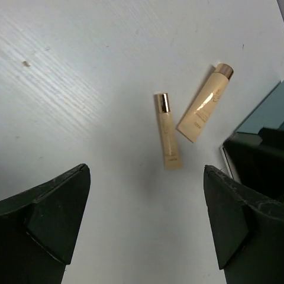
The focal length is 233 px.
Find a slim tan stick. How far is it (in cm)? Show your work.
Pixel: (167, 133)
Endpoints: (159, 93), (174, 168)
Apparent size = sqrt((174 - 159)^2 + (168 - 93)^2) = 76 px
Physical size ≈ 12.4 cm
Distance = focal length * physical size / apparent size = 233 * 12.4 / 76 = 38.0 cm
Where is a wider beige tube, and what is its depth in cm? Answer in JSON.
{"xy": [206, 103], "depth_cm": 39.8}
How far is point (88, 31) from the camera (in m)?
0.281
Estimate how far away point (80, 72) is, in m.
0.283
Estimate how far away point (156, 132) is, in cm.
36.6
